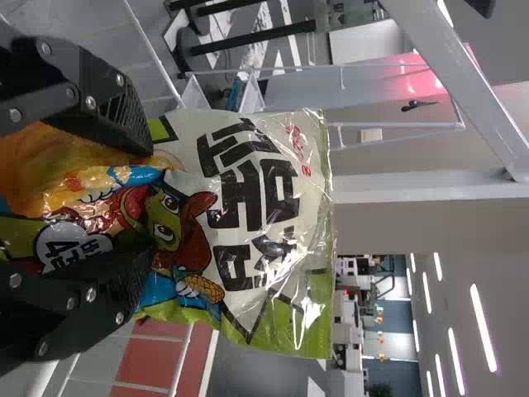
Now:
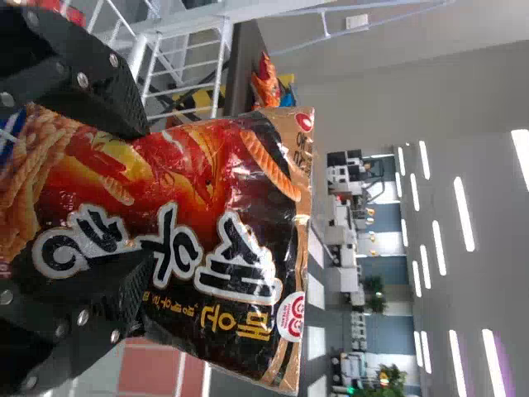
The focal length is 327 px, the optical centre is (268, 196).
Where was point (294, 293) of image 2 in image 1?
moved
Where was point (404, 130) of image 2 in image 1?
[418, 240]
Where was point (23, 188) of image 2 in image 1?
out of view
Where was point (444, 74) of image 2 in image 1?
hidden
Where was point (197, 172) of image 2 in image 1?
moved
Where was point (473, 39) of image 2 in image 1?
[487, 162]
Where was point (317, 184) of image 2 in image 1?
hidden
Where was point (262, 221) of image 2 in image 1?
moved
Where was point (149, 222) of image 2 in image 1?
moved
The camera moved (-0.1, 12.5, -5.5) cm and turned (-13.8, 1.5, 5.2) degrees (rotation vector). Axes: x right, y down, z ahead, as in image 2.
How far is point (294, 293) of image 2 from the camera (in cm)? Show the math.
Same point in image 1: it moved, so can't triangulate
Depth by eye: about 14.1 cm
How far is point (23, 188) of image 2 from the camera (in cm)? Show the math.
Same point in image 1: out of view, so can't triangulate
Depth by eye: about 17.0 cm
